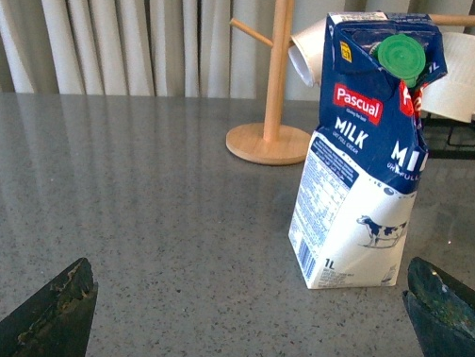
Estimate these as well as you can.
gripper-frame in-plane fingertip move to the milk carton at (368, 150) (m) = right 0.097, down 0.037
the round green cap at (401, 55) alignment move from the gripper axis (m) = right 0.109, up 0.023
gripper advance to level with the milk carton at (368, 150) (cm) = 15.2
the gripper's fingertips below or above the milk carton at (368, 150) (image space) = below
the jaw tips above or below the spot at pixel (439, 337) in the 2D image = above
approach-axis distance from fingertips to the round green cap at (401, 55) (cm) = 16.1
